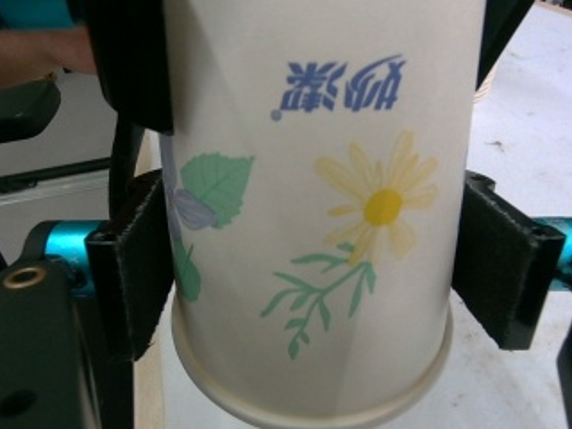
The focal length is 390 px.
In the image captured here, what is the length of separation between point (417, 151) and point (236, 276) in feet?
0.135

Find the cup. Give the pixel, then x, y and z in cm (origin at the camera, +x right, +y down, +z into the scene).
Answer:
[317, 179], at (0.5, -0.6, 6.8)

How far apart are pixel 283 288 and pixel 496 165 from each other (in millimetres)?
256

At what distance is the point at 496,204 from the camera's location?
8.8 cm

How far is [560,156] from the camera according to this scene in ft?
0.917

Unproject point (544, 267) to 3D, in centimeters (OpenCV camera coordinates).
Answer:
(5.0, 1.0, 7.7)

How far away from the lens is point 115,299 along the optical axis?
77mm

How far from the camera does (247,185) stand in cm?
6.9

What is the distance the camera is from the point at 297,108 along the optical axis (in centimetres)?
6.3

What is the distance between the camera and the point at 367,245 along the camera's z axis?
0.073 meters

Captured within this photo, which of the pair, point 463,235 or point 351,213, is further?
point 463,235

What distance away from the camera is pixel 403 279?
7.9 cm

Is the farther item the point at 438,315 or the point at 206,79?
the point at 438,315

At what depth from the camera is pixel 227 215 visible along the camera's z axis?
0.239 feet

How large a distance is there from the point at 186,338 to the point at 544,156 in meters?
0.289

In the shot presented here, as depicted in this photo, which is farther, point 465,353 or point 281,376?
point 465,353

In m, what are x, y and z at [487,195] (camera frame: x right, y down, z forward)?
(0.047, -0.004, 0.092)
